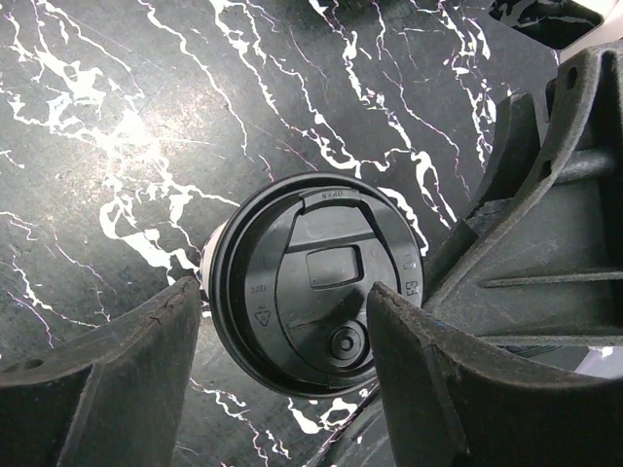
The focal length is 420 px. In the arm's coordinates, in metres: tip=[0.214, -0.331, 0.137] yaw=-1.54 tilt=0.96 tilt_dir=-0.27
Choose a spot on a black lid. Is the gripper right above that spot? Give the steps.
Black lid: at (317, 240)
Going straight down, the gripper lands at: (281, 287)
Offset right in the picture ≈ 0.013 m
Offset up in the picture ≈ 0.017 m
Picture right, in the arm's axes = (cos(yaw), sin(yaw)) = (cos(-1.54), sin(-1.54)) = (0.031, -1.000)
Picture up, in the arm's axes = (-sin(yaw), cos(yaw)) = (1.000, 0.031)
Move = offset right × picture right + offset up × picture up = 0.013 × (0.031, -1.000) + 0.017 × (1.000, 0.031) = (0.017, -0.012) m
Goal = tip + move = (0.214, -0.331) + (0.017, -0.012) = (0.231, -0.343) m
Length of the move = √(0.017² + (-0.012)²) = 0.021 m
Lined up (within 0.02 m)? 0.021 ≥ 0.02, so no
